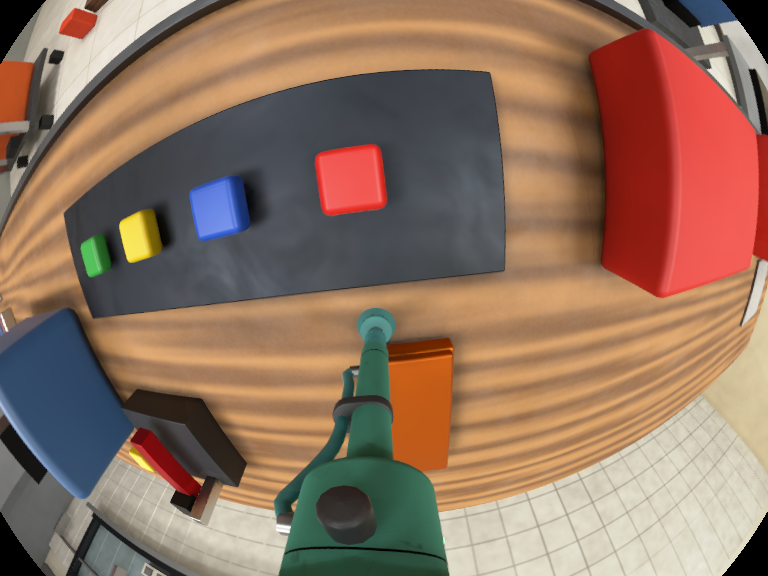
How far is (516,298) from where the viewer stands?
22.2 cm

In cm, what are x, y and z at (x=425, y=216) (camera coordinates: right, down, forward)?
(2.9, -5.1, 18.4)

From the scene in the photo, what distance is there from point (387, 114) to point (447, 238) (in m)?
0.099

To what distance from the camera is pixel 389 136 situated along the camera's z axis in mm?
163

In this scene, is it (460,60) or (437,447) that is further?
(437,447)

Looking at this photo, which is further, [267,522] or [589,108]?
[267,522]

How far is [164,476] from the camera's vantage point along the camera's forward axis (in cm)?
21.5

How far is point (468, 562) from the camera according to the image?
1230 millimetres

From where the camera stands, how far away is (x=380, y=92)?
150mm

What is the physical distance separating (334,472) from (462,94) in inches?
8.63

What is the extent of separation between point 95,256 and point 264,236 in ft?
0.696

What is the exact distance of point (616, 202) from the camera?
16.5 cm

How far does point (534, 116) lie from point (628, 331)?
11.36 inches

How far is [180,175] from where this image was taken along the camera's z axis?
0.165 m

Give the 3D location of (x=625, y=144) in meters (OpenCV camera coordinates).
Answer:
(0.199, -0.118, 0.133)

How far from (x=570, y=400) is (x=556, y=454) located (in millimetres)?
155

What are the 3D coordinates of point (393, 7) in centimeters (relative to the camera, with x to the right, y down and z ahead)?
(0.8, -22.3, 12.8)

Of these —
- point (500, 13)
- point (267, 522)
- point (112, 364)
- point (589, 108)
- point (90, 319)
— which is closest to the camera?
point (500, 13)

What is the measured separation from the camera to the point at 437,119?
0.518 ft

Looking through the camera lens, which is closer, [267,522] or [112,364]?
[112,364]

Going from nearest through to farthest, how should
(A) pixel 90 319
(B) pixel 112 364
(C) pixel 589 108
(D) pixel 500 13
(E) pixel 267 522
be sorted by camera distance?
(D) pixel 500 13, (C) pixel 589 108, (A) pixel 90 319, (B) pixel 112 364, (E) pixel 267 522

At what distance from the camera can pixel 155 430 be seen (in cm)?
23.8

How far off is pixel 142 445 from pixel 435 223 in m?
0.412
